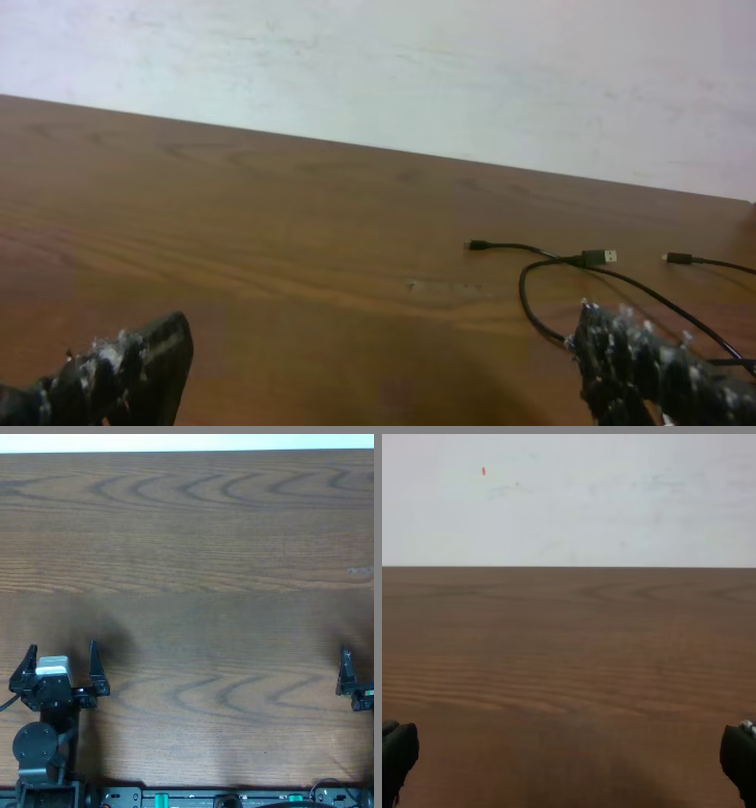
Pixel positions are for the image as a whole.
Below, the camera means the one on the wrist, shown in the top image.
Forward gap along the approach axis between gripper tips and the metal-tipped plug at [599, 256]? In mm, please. 280 mm.
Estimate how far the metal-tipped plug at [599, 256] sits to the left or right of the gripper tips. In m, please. 0.238 m right.
